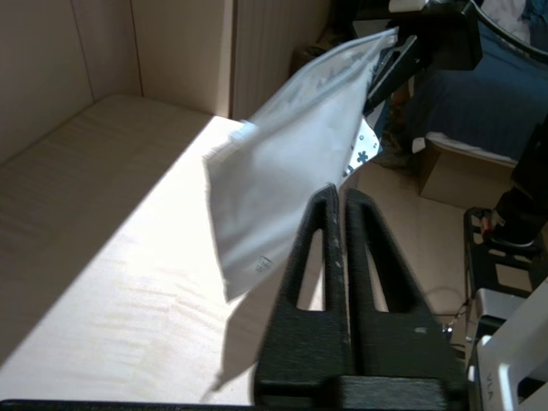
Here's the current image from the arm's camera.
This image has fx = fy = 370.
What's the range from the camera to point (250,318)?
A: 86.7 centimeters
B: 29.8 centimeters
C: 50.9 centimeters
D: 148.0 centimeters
B
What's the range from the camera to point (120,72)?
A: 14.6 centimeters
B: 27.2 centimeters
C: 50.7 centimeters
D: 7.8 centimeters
C
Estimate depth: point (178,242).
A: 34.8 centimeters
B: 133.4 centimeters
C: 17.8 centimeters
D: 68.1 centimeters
A
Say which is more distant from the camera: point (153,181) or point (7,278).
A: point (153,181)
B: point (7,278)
A
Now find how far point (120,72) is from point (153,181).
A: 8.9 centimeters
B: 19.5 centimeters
B
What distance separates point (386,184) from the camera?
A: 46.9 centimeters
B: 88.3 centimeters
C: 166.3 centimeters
C
